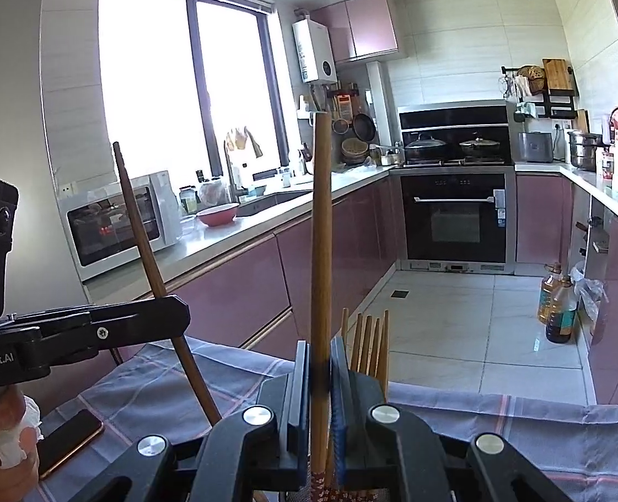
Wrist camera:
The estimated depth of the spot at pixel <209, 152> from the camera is 185.5cm.
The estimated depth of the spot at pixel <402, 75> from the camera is 255.6cm.
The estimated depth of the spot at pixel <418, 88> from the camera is 253.2cm.
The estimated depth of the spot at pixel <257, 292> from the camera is 119.0cm.
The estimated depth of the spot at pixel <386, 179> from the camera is 238.2cm.
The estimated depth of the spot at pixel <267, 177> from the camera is 216.8cm.
